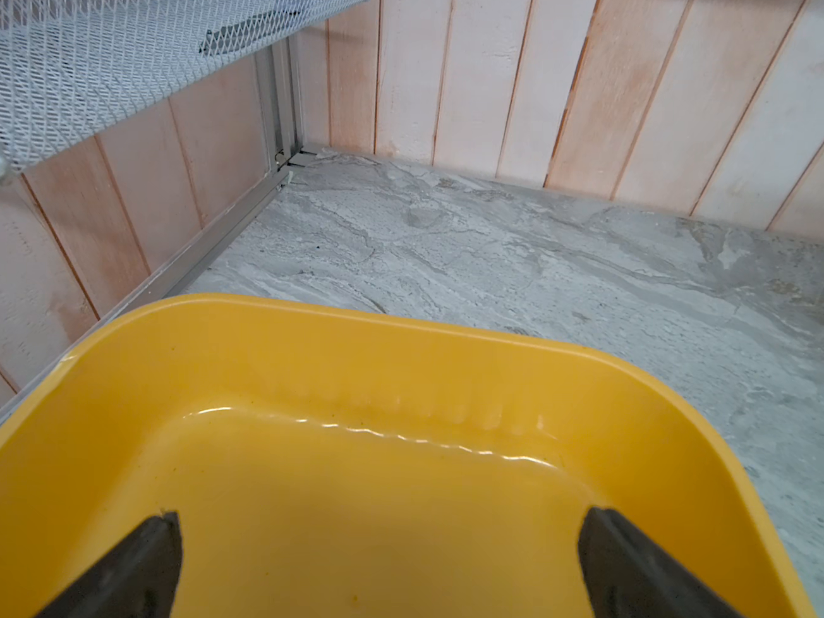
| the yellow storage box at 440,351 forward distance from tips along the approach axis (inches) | 3.6 |
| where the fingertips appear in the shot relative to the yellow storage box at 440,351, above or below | below |
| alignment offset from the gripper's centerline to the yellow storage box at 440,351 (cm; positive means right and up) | 2.6, -2.0 |
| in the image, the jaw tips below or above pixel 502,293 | below |
